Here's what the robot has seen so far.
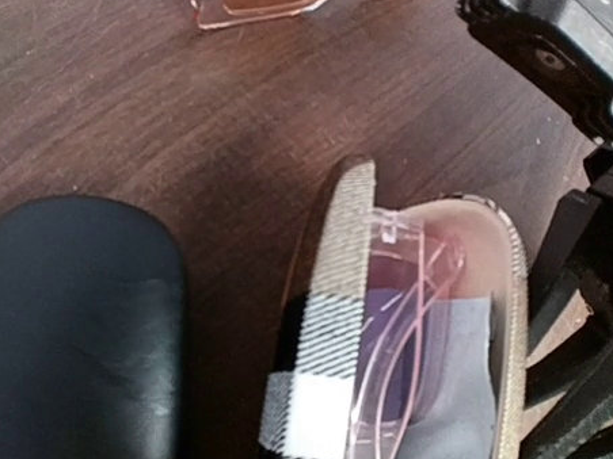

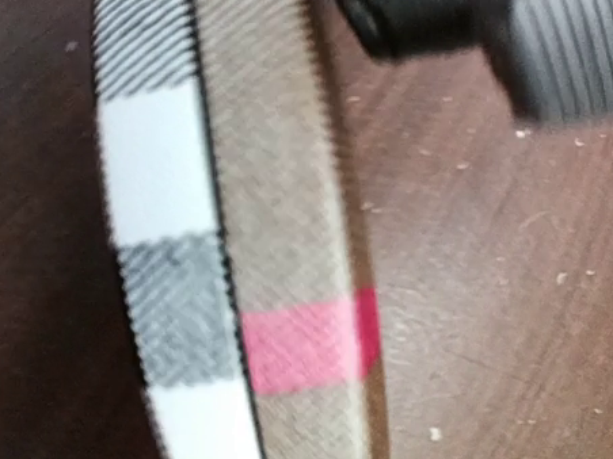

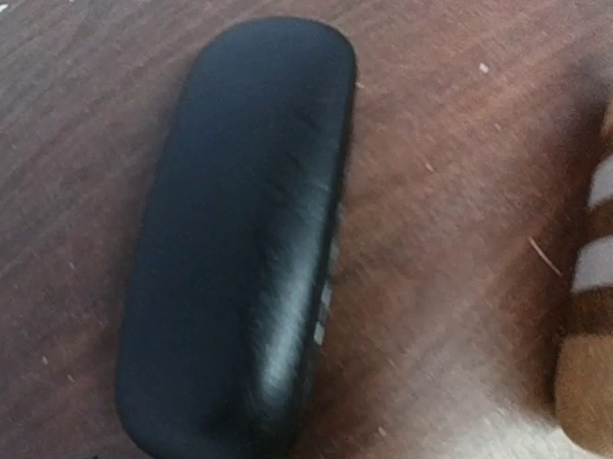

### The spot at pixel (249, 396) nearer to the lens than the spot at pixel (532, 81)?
yes

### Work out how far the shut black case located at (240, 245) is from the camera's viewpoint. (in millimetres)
131 millimeters

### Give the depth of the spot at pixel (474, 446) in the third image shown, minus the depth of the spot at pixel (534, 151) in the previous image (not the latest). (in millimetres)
-30 millimeters

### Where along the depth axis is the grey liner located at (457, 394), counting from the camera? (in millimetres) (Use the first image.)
109 millimeters

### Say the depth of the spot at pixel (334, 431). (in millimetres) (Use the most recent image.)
148 millimeters

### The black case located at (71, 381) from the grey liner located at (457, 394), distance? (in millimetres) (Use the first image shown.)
96 millimeters

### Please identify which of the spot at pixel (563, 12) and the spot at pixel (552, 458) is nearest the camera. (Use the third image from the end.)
the spot at pixel (563, 12)

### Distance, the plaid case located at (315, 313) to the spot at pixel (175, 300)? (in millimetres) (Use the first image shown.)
38 millimeters

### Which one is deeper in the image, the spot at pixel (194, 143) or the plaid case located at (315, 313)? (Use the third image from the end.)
the spot at pixel (194, 143)

